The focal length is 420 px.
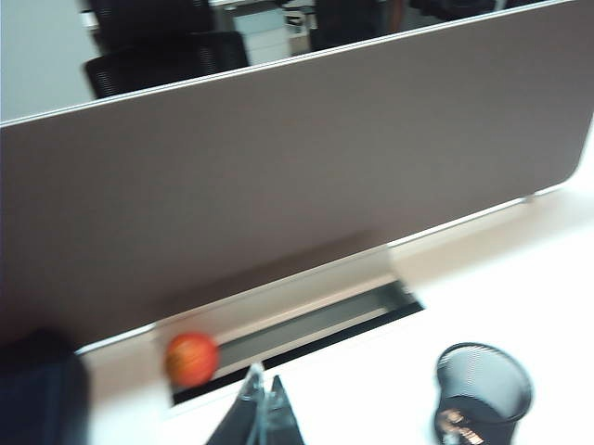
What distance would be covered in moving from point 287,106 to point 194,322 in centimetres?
32.2

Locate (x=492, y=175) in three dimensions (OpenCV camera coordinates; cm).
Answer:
(31.0, -8.0, 70.1)

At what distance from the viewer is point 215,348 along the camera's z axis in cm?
56.5

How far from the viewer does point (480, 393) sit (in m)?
0.485

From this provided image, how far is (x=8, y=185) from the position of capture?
0.436 metres

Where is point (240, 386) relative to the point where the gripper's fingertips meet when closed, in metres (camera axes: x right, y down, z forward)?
(-0.073, 0.172, 0.450)

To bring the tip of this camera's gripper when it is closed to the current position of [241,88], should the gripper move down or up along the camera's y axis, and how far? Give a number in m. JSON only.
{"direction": "up", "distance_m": 0.187}

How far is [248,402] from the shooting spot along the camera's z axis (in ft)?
0.282

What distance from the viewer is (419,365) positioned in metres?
0.542

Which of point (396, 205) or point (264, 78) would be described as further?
point (396, 205)

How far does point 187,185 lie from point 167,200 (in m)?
0.030

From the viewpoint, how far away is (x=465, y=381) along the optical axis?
0.482 m

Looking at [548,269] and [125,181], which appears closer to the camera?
[125,181]

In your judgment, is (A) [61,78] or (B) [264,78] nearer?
(B) [264,78]

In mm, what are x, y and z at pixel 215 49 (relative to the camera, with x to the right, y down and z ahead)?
(-241, -472, 1145)

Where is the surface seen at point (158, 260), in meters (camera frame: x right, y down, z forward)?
(-0.193, 0.048, 0.555)

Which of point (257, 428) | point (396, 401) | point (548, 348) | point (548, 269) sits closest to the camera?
point (257, 428)

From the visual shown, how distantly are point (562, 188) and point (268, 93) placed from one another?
0.640 m

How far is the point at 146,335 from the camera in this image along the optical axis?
2.080 ft

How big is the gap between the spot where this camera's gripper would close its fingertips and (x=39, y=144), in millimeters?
434

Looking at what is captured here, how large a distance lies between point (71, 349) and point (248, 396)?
55.3 centimetres

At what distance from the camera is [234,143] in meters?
0.498

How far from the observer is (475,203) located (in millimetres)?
726

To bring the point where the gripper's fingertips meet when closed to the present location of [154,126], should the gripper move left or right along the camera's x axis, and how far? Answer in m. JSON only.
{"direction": "left", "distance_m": 0.153}

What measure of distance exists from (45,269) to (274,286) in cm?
28.9

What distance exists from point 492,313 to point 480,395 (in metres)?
0.144

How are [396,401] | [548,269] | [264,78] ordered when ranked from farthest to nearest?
[548,269] → [396,401] → [264,78]
